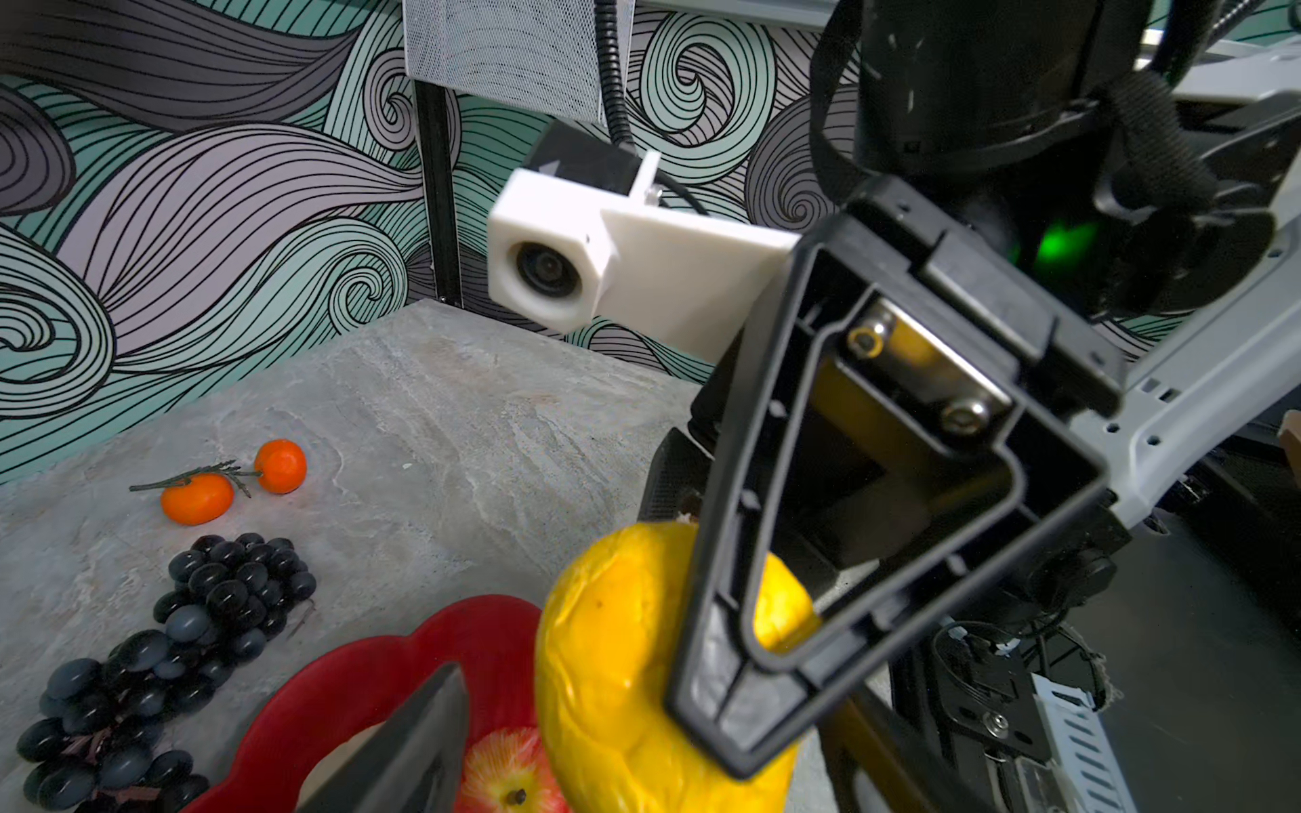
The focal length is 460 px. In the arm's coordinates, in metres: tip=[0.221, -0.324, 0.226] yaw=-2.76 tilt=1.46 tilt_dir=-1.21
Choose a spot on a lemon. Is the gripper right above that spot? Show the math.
Lemon: pixel (625, 760)
Spot straight below the gripper: (642, 672)
Gap right in the picture ≈ -0.004 m
Gap up in the picture ≈ -0.022 m
Picture right, in the arm's axes = (cos(yaw), sin(yaw)) = (cos(-2.76), sin(-2.76)) = (-0.928, -0.372)
Picture up, in the arm's axes = (-sin(yaw), cos(yaw)) = (0.372, -0.928)
Move = gap right × picture right + gap up × picture up = -0.004 × (-0.928, -0.372) + (-0.022) × (0.372, -0.928) = (-0.004, 0.022) m
Goal = tip + move = (0.221, -0.324) + (-0.004, 0.022) = (0.217, -0.302) m
Distance to move = √((-0.004)² + 0.022²) = 0.022 m
Lined up (within 0.02 m)? 0.022 ≥ 0.02, so no
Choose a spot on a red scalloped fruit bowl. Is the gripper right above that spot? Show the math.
Red scalloped fruit bowl: pixel (359, 681)
Spot straight below the gripper: (642, 672)
Gap right in the picture ≈ -0.142 m
Gap up in the picture ≈ 0.087 m
Picture right, in the arm's axes = (cos(yaw), sin(yaw)) = (cos(-2.76), sin(-2.76)) = (-0.928, -0.372)
Picture up, in the arm's axes = (-sin(yaw), cos(yaw)) = (0.372, -0.928)
Move = gap right × picture right + gap up × picture up = -0.142 × (-0.928, -0.372) + 0.087 × (0.372, -0.928) = (0.164, -0.028) m
Goal = tip + move = (0.221, -0.324) + (0.164, -0.028) = (0.385, -0.352) m
Distance to move = √(0.164² + (-0.028)²) = 0.166 m
Lined up (within 0.02 m)? 0.166 ≥ 0.02, so no
